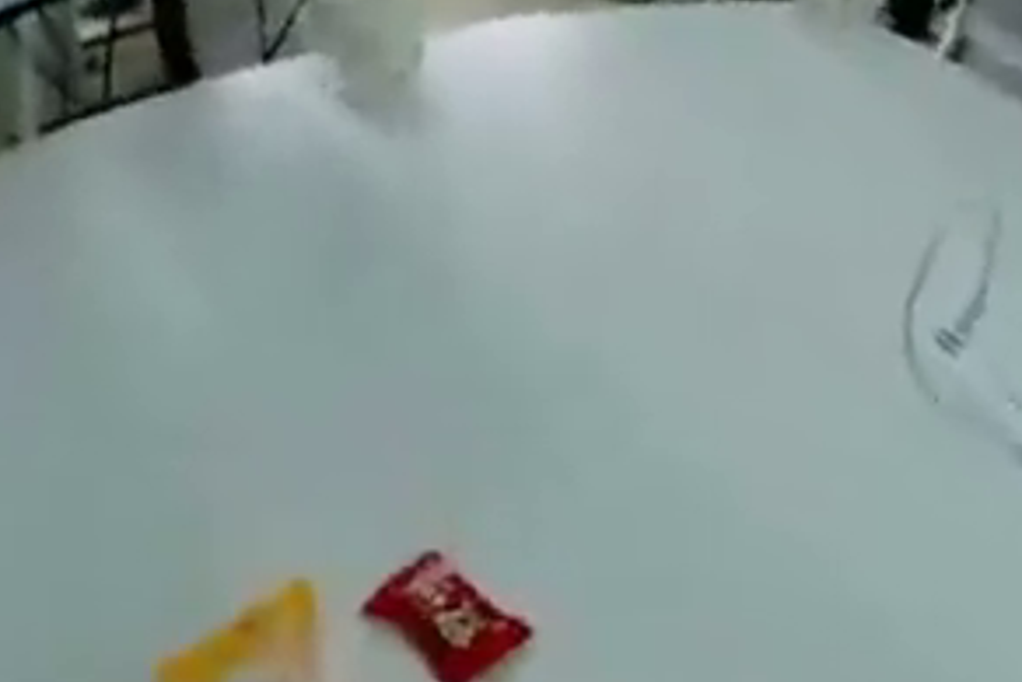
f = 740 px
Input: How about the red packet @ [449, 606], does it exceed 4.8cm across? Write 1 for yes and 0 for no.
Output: 0
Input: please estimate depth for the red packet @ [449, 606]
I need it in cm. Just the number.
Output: 20.0
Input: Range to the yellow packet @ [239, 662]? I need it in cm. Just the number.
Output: 18.2
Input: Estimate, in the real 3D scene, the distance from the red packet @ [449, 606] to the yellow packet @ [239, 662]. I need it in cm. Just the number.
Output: 5.9
